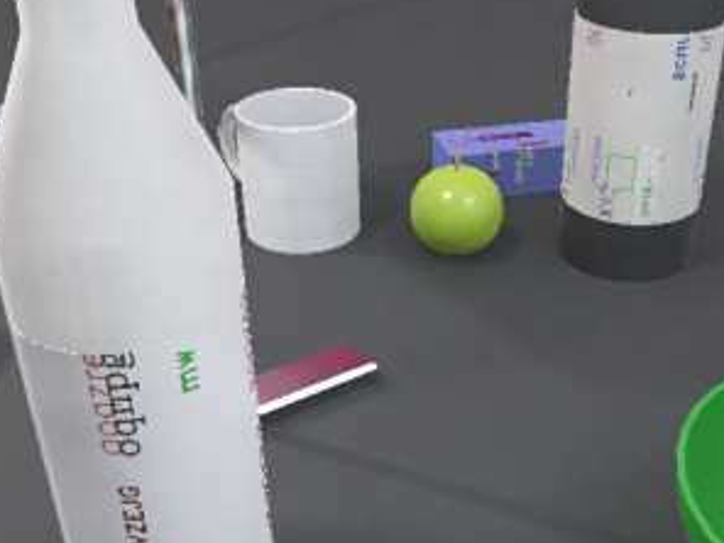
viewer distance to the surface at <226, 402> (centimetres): 35.8
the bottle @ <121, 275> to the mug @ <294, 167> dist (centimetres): 37.1
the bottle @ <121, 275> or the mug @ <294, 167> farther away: mug
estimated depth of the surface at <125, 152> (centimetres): 31.3
